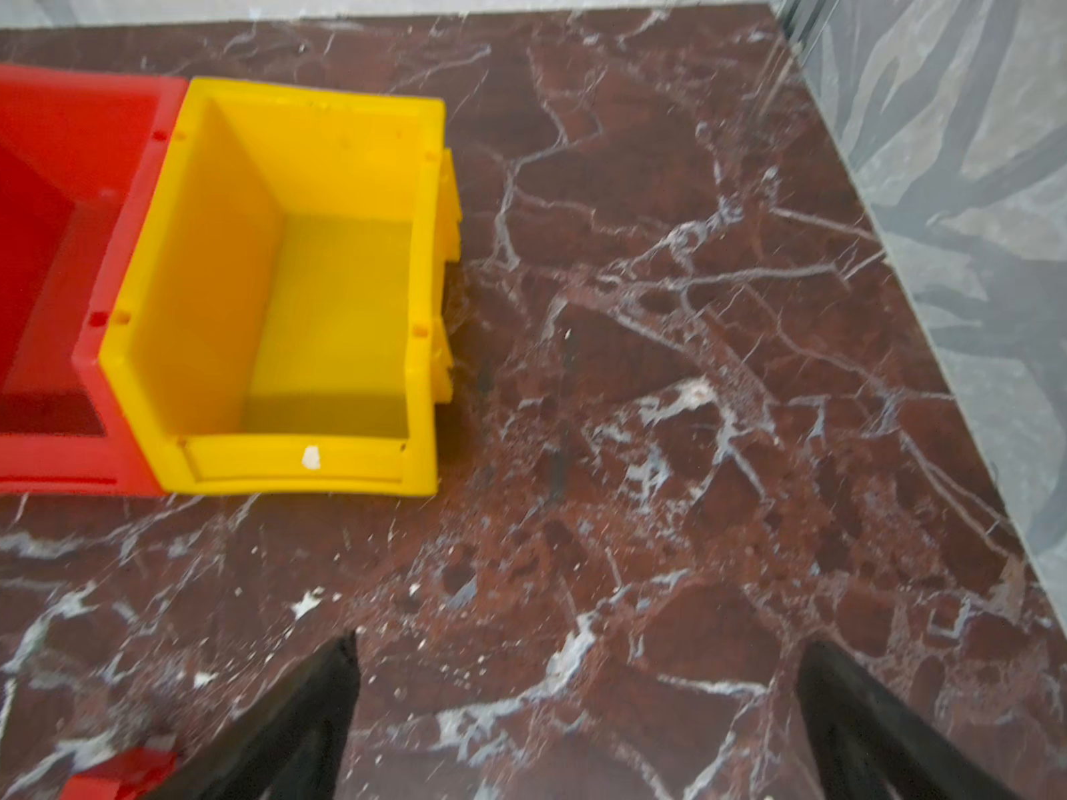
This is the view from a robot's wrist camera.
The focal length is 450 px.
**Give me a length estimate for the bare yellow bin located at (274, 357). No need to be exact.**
about 18 centimetres

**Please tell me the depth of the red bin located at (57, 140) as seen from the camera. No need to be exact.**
about 23 centimetres

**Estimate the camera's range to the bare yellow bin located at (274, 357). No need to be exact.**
about 25 centimetres

